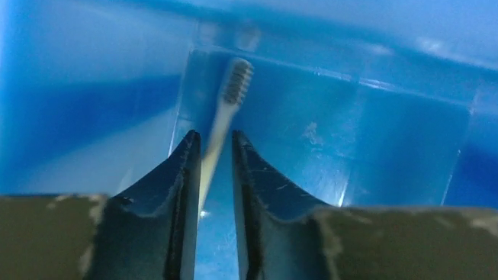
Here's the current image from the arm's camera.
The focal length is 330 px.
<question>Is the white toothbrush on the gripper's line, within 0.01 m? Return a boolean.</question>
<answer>false</answer>
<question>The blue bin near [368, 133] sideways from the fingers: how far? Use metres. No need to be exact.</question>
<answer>right by 0.07</answer>
